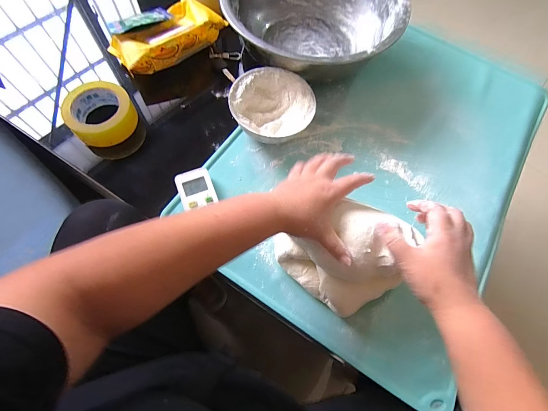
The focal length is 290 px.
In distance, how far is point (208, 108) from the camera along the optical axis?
557 millimetres

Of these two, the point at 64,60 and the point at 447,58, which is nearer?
the point at 447,58

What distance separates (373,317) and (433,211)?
0.621 feet

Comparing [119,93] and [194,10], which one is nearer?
[119,93]

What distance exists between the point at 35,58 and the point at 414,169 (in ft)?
8.395

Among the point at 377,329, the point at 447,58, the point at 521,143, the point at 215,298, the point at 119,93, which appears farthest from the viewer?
the point at 215,298

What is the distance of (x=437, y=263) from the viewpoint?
28.6 cm

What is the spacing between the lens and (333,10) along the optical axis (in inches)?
25.92

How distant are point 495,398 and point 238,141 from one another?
465mm

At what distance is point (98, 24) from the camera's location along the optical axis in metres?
2.136

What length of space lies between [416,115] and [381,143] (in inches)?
4.16

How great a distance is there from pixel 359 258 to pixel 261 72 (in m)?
0.367

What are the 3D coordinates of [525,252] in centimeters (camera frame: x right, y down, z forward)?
(166.7, 31.3, 191.1)

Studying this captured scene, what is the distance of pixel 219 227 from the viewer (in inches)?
10.82

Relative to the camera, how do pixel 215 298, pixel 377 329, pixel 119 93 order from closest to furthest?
pixel 377 329
pixel 119 93
pixel 215 298

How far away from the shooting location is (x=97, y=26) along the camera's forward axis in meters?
2.155

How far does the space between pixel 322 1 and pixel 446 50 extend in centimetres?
30.2

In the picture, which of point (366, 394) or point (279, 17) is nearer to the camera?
point (366, 394)

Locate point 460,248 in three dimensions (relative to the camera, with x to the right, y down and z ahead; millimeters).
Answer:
(191, 45, 294)

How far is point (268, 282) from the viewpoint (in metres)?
0.429

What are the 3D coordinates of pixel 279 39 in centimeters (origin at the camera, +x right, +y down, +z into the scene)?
(1.1, -36.2, 62.7)

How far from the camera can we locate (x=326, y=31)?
645 mm

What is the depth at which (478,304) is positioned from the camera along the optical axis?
0.873ft
